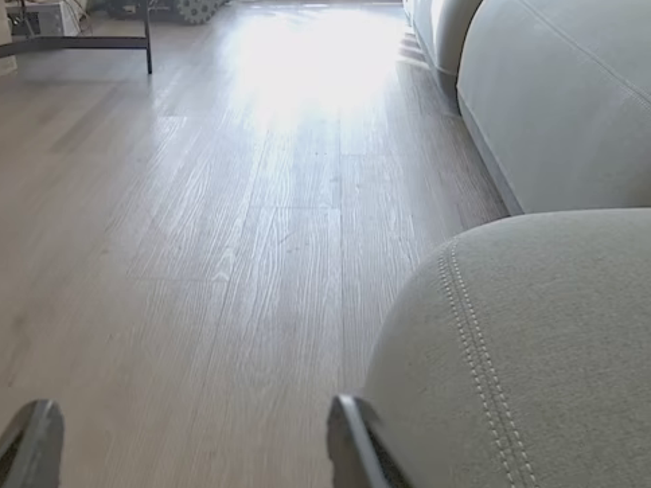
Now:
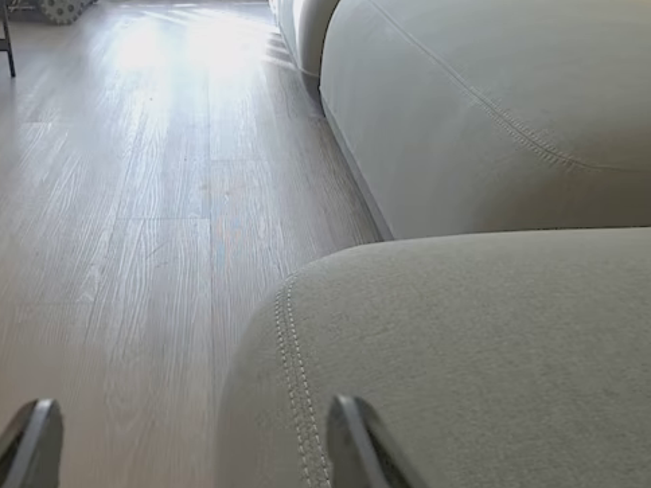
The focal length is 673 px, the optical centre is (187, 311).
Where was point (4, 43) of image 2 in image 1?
[144, 42]
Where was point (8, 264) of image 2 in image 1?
[149, 242]
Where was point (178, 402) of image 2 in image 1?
[309, 374]
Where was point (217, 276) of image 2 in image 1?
[347, 263]
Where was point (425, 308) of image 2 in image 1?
[587, 265]
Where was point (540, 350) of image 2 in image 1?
out of view
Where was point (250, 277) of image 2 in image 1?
[381, 266]
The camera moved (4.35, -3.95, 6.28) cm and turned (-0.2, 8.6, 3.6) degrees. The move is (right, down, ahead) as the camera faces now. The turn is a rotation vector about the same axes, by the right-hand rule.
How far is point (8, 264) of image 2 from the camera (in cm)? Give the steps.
Match in image 1: (149, 242)
Lens distortion: small
Without the rotation = (149, 242) rotated by (0.2, -8.6, -3.6) degrees = (42, 244)
Shift in x = 42 - 8 = 34 px
Pixels from centre = 42 - 187 = -145 px
Depth = (focal length * move right - pixels from centre * move ahead) / shift = (673 * 4.35 - (-145) * 6.28) / 34 = (2927.55 - (-910.6)) / 34 = 3838.15 / 34 = 112.9 cm
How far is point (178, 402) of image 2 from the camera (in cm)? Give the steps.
Match in image 1: (309, 374)
Lens distortion: small
Without the rotation = (309, 374) rotated by (0.2, -8.6, -3.6) degrees = (210, 366)
Shift in y = 366 - 402 = -36 px
Pixels from centre = 366 - 311 = 55 px
Depth = (focal length * move down - pixels from centre * move ahead) / shift = (673 * (-3.95) - 55 * 6.28) / (-36) = (-2658.35 - 345.4) / (-36) = -3003.75 / (-36) = 83.4 cm
